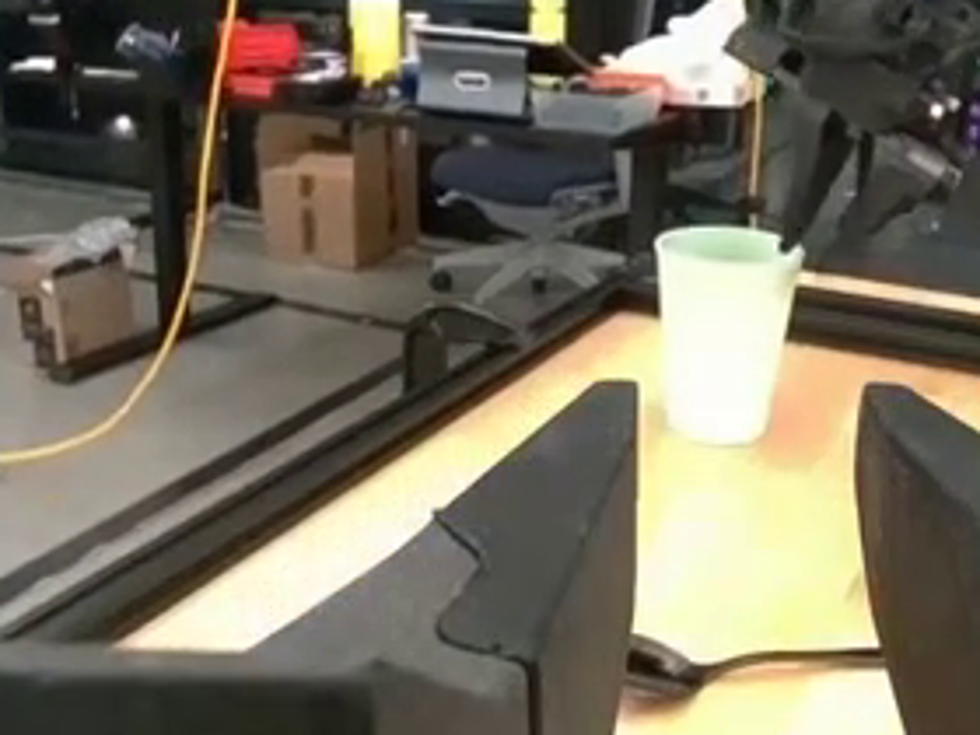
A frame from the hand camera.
Please check if the cup at (x=722, y=264)'s width goes beyond 3 centimetres.
Answer:
Yes.
Estimate the actual length of the cup at (x=722, y=264). Round it. Spell it out.
Answer:
Twelve centimetres.
The cup at (x=722, y=264) — depth? Round it. Spell it out.
Answer:
Sixty centimetres.
